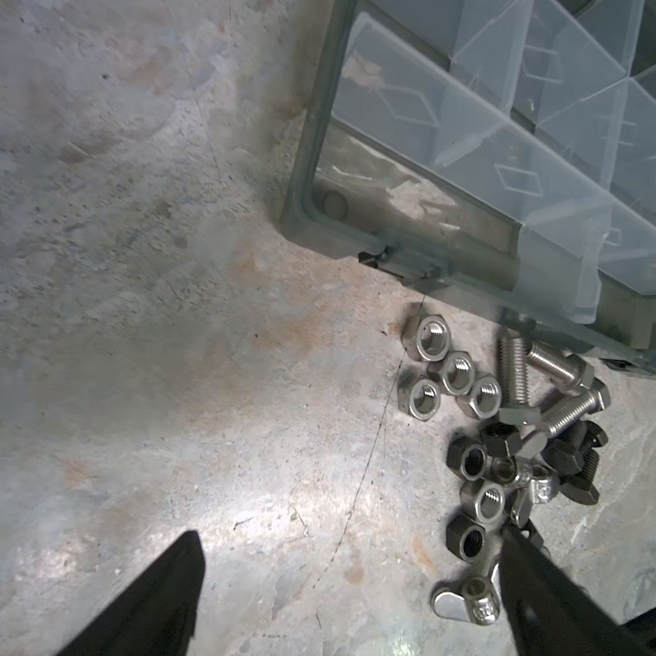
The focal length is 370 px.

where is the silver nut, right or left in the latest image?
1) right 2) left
1
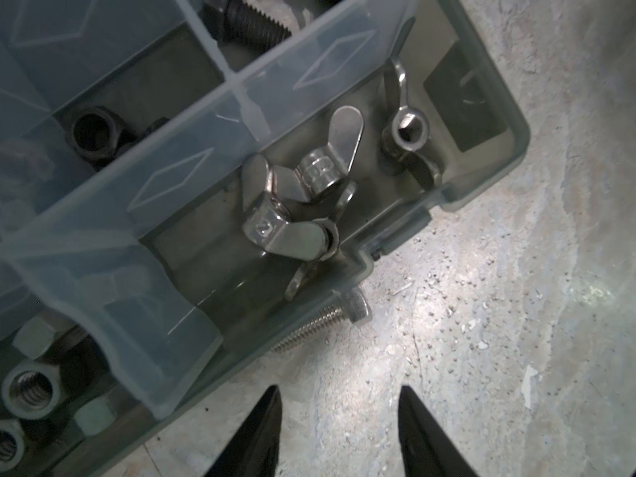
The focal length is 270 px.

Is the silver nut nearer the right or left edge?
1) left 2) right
1
